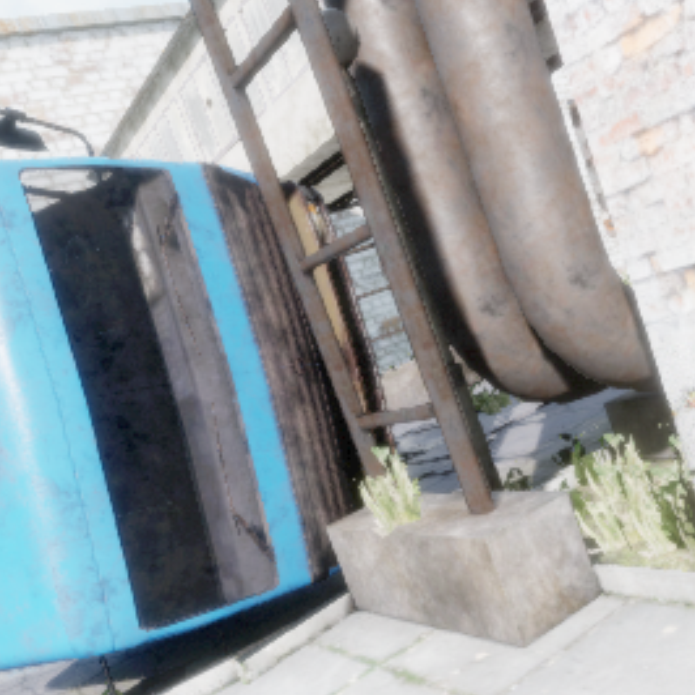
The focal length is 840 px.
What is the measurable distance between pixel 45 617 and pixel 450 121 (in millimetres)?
3775

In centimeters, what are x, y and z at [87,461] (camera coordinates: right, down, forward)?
(-142, 66, 481)

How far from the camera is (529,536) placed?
3.98 metres

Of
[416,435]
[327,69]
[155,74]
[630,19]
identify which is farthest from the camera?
[155,74]

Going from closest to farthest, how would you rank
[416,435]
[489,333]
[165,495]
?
[489,333]
[165,495]
[416,435]

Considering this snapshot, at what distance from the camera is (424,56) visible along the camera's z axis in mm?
5391

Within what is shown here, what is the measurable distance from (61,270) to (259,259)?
151cm

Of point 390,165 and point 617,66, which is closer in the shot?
point 617,66

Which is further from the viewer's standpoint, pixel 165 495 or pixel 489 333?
pixel 165 495

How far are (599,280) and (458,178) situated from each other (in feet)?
3.99

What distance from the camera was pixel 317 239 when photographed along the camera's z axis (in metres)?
6.49

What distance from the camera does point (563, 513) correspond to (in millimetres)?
4099

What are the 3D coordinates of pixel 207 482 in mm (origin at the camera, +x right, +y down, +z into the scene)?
(-883, 899, 5494)

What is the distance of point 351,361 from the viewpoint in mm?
6346

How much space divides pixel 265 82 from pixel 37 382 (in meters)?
10.2

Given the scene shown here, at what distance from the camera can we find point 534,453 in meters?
8.11

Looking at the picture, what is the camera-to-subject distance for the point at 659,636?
3.49m

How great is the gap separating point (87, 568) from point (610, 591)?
2.83m

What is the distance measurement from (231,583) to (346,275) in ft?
8.39

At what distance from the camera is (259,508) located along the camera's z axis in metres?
5.34

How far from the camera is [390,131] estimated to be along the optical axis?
542 centimetres

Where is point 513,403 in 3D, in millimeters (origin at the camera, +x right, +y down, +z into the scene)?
(2349, 821, 11474)

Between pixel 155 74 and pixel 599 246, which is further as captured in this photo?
pixel 155 74
